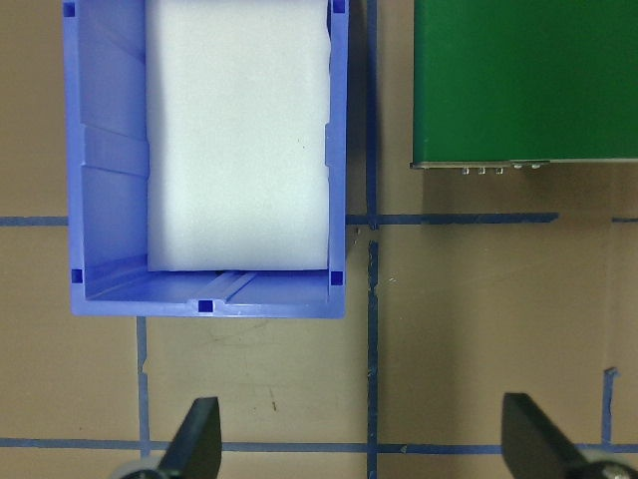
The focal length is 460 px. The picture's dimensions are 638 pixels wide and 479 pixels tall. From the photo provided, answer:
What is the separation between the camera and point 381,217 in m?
0.460

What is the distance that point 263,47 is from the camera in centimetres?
42.8

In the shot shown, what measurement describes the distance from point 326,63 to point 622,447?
48.0 centimetres

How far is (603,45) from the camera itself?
14.74 inches

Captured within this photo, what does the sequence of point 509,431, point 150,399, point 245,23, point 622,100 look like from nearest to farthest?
1. point 509,431
2. point 622,100
3. point 245,23
4. point 150,399

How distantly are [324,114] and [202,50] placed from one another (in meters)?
0.128

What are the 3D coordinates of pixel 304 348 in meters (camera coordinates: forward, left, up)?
(0.473, 0.019, -0.111)

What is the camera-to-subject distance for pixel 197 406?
5.21 inches

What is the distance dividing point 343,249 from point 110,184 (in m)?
0.197

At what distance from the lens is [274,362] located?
475 mm

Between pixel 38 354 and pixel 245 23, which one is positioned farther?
pixel 38 354

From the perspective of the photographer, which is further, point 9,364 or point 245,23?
point 9,364

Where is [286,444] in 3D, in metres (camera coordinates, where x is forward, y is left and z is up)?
(0.481, 0.038, -0.213)

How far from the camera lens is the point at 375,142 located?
1.493 feet

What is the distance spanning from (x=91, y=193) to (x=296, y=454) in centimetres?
32.6

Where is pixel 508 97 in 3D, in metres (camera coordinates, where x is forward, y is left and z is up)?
(0.380, -0.153, 0.117)

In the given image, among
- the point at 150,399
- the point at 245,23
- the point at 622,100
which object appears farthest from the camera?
the point at 150,399

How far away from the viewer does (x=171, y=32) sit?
16.93 inches

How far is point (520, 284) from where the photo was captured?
1.501ft

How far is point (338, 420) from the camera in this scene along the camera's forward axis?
0.476m

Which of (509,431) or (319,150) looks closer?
(509,431)

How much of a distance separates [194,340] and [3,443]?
0.798 feet

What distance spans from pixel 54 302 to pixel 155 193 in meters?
0.172
